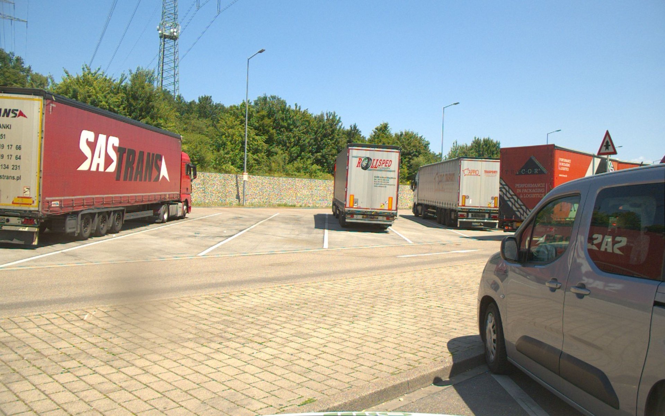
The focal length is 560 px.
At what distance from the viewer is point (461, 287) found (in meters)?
9.60

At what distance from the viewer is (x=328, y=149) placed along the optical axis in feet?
194

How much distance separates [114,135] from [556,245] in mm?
17779

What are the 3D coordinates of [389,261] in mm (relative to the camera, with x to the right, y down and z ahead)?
(1328, 1402, 14428)

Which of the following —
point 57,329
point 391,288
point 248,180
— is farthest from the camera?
point 248,180

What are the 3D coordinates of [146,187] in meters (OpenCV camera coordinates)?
(-7.84, -0.66, 22.85)

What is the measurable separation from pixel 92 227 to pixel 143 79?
29.7 meters

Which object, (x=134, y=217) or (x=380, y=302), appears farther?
(x=134, y=217)

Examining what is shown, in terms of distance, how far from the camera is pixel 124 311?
6755 millimetres

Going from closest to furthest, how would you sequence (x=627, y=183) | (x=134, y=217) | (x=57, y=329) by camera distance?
(x=627, y=183) < (x=57, y=329) < (x=134, y=217)

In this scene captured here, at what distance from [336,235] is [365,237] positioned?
1252 mm

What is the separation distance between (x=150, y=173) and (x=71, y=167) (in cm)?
706

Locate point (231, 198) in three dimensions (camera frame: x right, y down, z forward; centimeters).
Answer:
(-905, -47, 4765)

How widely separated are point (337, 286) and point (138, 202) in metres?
15.2

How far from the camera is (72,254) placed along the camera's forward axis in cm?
1458

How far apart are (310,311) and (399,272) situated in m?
4.20

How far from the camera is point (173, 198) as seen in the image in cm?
2687

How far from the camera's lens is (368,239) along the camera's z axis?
76.0 feet

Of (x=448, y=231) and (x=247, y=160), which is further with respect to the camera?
(x=247, y=160)

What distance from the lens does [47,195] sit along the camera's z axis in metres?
15.0

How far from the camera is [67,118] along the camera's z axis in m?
15.8

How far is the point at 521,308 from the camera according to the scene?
4.67 metres

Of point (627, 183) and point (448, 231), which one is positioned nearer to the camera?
point (627, 183)
